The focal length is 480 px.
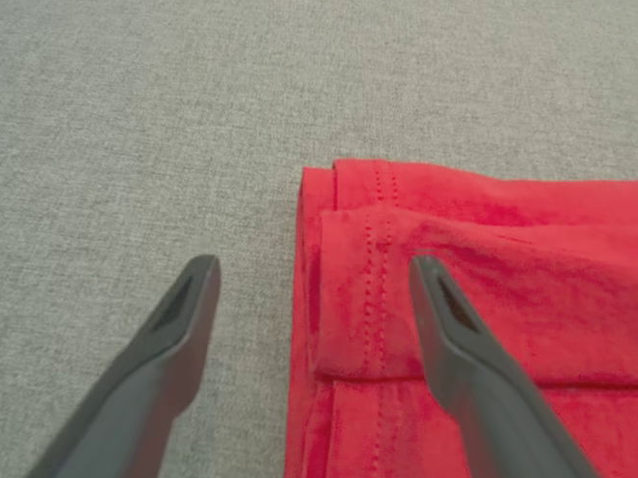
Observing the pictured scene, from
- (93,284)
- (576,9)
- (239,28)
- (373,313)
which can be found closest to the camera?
(373,313)

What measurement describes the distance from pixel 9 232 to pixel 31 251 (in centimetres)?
1.2

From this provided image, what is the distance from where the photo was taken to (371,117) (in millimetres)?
192

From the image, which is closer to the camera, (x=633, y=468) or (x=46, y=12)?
(x=633, y=468)

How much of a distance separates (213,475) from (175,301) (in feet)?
0.17

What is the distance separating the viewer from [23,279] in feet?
0.45

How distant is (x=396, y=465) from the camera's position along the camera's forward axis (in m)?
0.11

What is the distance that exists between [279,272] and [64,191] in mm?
81

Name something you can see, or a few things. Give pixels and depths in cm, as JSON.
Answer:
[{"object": "garment", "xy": [600, 317], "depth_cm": 11.9}]

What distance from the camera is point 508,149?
18.7 cm

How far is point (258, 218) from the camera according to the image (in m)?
0.16

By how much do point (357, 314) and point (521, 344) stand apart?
4.2 cm

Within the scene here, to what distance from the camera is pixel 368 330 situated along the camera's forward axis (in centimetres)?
11.2

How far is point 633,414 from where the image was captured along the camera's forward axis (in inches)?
4.74

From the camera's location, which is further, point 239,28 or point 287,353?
point 239,28

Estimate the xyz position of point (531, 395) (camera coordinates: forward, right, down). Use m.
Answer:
(0.070, 0.032, 0.023)

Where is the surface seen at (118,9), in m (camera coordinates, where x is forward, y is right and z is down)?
(0.234, -0.103, -0.119)

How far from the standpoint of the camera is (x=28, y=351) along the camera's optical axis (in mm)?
125
